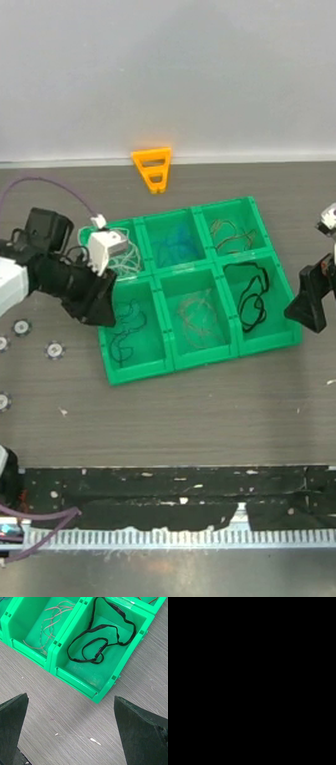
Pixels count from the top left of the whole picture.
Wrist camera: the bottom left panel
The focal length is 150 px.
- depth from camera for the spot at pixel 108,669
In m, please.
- 0.34 metres, roughly.
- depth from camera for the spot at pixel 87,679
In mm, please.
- I'd estimate 340 millimetres.
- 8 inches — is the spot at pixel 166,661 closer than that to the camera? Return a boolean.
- False
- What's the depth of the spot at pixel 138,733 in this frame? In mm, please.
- 97 millimetres, roughly.
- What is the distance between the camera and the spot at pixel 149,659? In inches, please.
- Roughly 13 inches from the viewpoint.
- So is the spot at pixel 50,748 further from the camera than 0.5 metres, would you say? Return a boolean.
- False
